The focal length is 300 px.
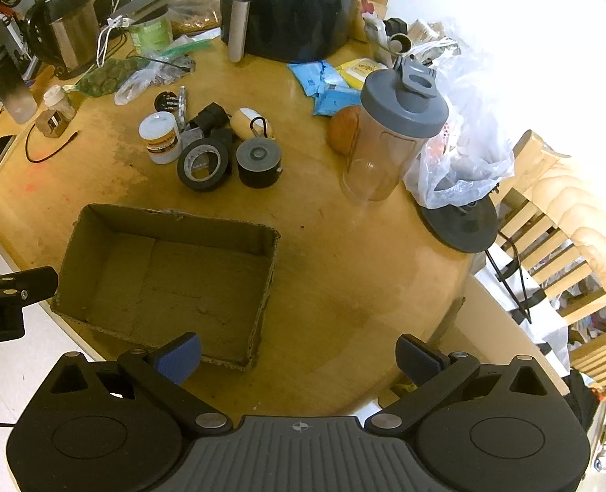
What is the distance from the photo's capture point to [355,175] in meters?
0.358

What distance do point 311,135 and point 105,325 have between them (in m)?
0.394

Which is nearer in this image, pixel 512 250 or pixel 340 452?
pixel 340 452

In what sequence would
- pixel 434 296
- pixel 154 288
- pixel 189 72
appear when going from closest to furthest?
1. pixel 154 288
2. pixel 434 296
3. pixel 189 72

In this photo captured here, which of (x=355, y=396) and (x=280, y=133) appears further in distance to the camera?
(x=280, y=133)

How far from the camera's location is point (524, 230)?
46.6 centimetres

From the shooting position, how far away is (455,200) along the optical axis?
34.7 centimetres

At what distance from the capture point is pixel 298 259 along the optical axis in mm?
359

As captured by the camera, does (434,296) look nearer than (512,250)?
Yes

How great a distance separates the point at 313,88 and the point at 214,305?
0.391 m

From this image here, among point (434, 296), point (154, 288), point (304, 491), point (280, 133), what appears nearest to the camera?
point (304, 491)

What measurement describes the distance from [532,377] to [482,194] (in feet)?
1.148

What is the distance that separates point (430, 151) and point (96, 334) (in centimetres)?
47.7

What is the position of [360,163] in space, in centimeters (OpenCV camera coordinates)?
(6.7, -9.6, 33.3)

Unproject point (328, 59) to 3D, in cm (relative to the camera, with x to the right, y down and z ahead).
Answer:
(5.5, -39.9, 54.6)

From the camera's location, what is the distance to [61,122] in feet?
1.307

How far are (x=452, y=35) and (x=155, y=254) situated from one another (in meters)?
0.699

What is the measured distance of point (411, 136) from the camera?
25.9cm

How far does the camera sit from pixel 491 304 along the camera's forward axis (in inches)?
16.53

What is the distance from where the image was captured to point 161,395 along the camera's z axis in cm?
6.1

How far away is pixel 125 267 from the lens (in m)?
0.324

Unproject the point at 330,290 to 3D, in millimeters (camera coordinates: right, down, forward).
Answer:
(32, 52, 348)

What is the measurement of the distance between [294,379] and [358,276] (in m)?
0.144
